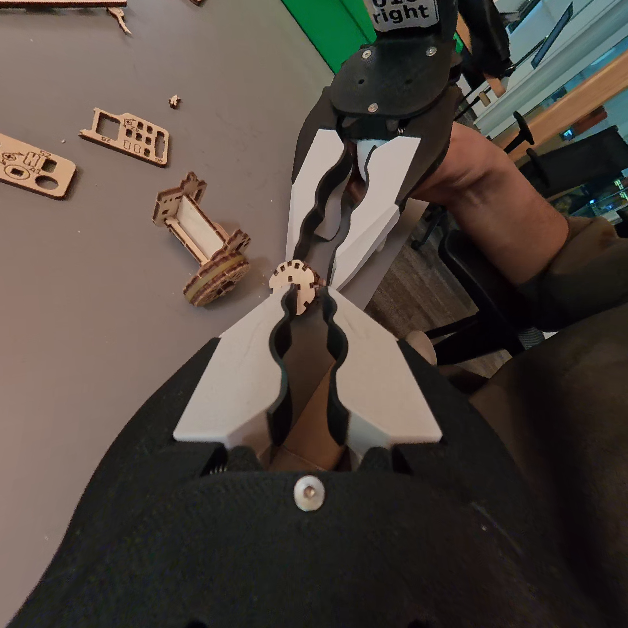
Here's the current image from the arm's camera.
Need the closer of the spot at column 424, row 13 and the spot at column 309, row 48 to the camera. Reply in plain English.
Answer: The spot at column 424, row 13, by the look of it.
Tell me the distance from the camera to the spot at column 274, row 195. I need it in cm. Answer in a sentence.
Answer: The depth is 20.1 cm.
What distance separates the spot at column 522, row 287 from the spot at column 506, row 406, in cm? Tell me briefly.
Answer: About 17.0 cm apart.
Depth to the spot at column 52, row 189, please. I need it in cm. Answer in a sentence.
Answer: That's 11.6 cm.
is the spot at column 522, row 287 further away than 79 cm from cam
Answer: No
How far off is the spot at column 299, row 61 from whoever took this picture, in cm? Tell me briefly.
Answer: Roughly 29.7 cm from the viewpoint.
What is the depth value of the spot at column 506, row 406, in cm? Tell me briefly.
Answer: Close to 22.6 cm.
